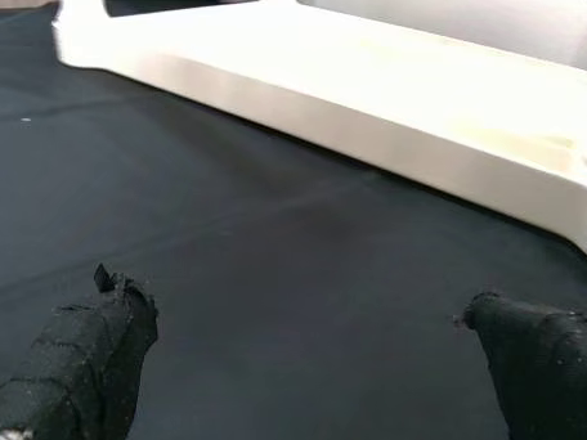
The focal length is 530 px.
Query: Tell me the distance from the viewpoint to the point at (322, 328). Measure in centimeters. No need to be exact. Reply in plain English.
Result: The camera is separated from the point at (322, 328) by 20 cm.
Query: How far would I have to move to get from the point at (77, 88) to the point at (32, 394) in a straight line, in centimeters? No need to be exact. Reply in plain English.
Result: In the real scene, the point at (77, 88) and the point at (32, 394) are separated by 39 cm, point to point.
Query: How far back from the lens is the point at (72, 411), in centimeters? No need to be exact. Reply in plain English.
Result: The depth of the point at (72, 411) is 6 cm.
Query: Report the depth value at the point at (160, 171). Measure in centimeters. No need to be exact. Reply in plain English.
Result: Relative to the camera, the point at (160, 171) sits at a depth of 30 cm.
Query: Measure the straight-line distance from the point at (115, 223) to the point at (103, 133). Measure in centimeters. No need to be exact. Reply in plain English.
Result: The straight-line distance between the point at (115, 223) and the point at (103, 133) is 11 cm.
